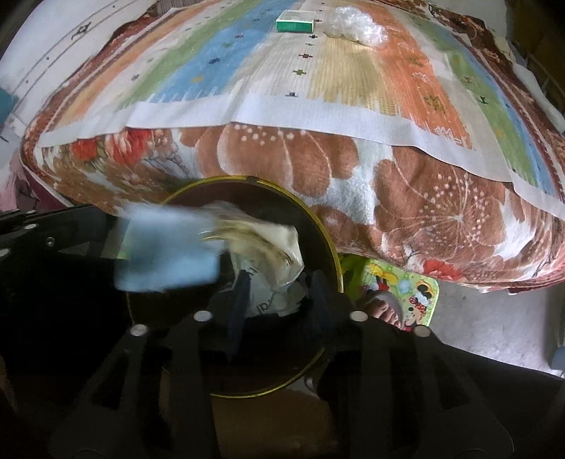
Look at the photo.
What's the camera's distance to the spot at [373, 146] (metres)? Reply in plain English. The spot at [373, 146] lies at roughly 0.185 metres from the camera.
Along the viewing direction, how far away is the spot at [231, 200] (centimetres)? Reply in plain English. The spot at [231, 200] sits 25.7 centimetres from the camera.
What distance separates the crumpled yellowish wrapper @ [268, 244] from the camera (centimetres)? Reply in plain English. Along the camera's viewing axis, the crumpled yellowish wrapper @ [268, 244] is 14.6 centimetres out.
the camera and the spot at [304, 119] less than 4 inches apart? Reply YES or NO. NO
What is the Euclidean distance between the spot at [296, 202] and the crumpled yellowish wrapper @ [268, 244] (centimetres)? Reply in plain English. The straight-line distance between the spot at [296, 202] and the crumpled yellowish wrapper @ [268, 244] is 8.8 centimetres.
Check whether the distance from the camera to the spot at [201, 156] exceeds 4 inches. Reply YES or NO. YES
